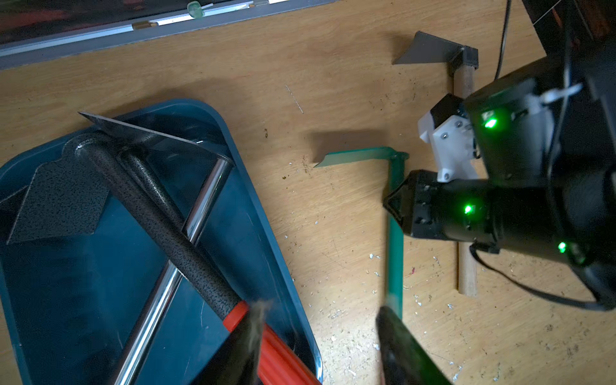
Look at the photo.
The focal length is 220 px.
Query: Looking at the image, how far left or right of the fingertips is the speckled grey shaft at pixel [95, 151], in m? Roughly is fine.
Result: Left by 0.23m.
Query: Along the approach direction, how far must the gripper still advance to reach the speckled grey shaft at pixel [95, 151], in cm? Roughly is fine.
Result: 16cm.
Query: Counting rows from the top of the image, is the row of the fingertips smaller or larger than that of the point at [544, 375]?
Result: Smaller.
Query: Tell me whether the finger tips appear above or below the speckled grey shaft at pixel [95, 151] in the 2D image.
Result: Below.
